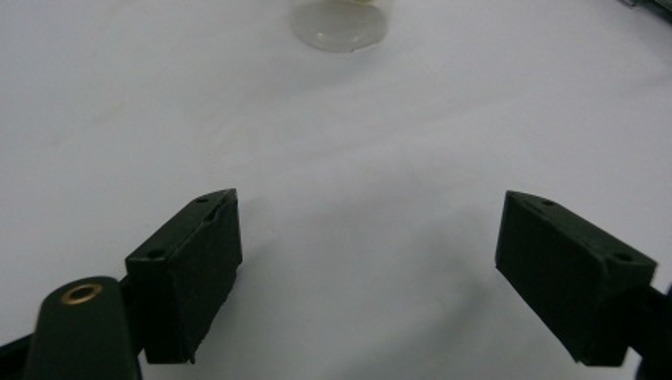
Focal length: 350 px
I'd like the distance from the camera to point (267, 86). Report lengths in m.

about 0.15 m

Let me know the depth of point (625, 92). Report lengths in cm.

about 16 cm

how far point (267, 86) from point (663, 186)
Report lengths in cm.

about 17 cm

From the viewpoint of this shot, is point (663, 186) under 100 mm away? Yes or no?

no

